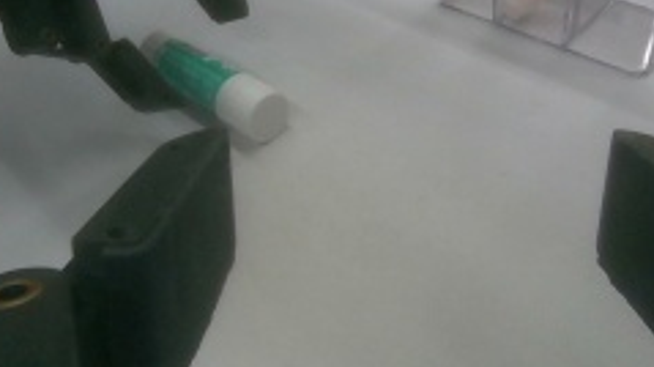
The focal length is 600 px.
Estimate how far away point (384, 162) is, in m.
0.266
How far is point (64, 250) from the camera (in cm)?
25.1
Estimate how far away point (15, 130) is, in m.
0.313
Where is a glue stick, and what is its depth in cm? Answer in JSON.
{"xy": [225, 91], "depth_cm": 27.9}
